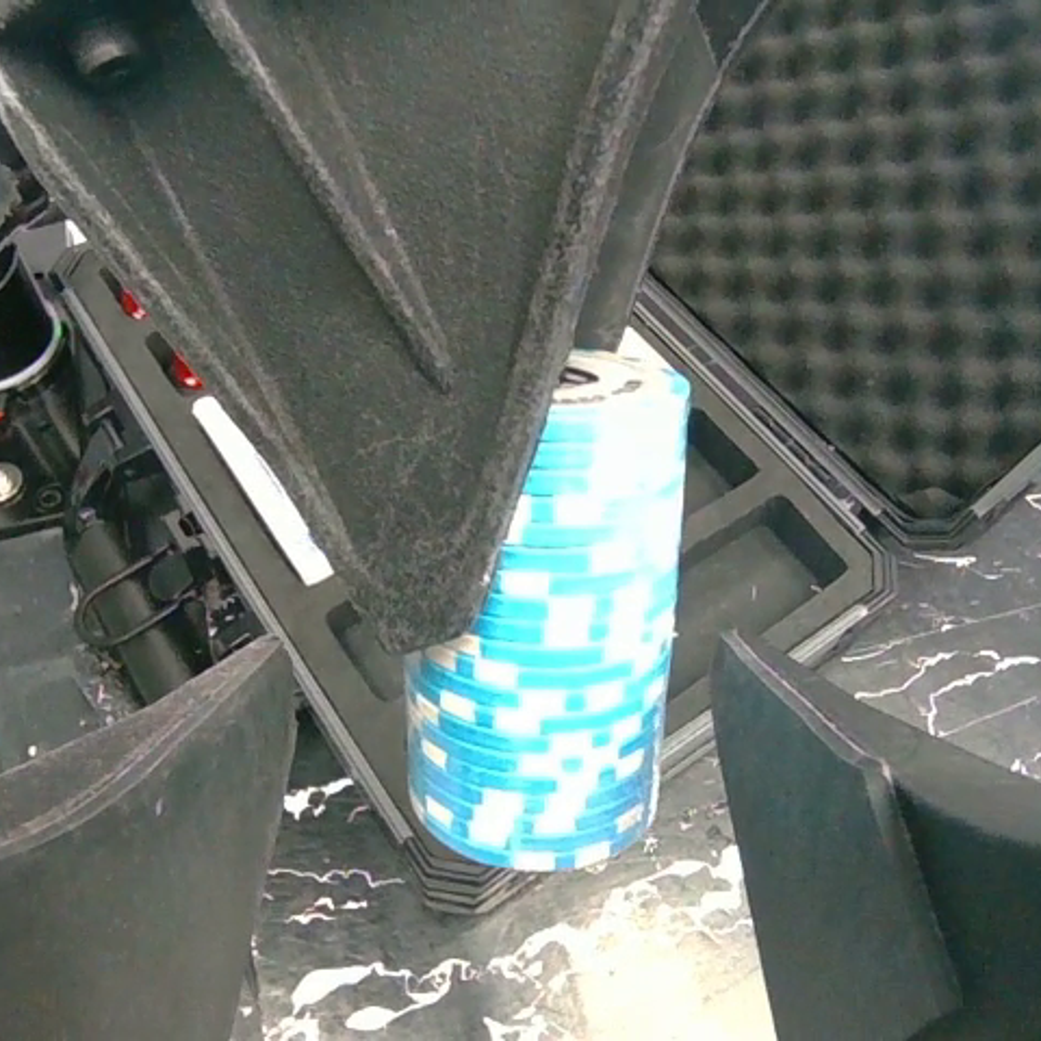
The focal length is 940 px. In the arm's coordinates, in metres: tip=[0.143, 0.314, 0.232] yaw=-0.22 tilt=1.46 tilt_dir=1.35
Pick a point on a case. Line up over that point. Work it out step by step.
Case: pixel (1003, 183)
Going straight down, the gripper lands at: (503, 650)
Offset right in the picture ≈ 0.196 m
Offset up in the picture ≈ 0.242 m
Picture right, in the arm's axes = (cos(yaw), sin(yaw)) = (cos(-0.22), sin(-0.22)) = (0.976, -0.218)
Picture up, in the arm's axes = (-sin(yaw), cos(yaw)) = (0.218, 0.976)
Move = offset right × picture right + offset up × picture up = 0.196 × (0.976, -0.218) + 0.242 × (0.218, 0.976) = (0.244, 0.193) m
Goal = tip + move = (0.143, 0.314) + (0.244, 0.193) = (0.387, 0.507) m
Length of the move = √(0.244² + 0.193²) = 0.311 m
Lined up to begin with (within 0.02 m)? 0.311 ≥ 0.02, so no
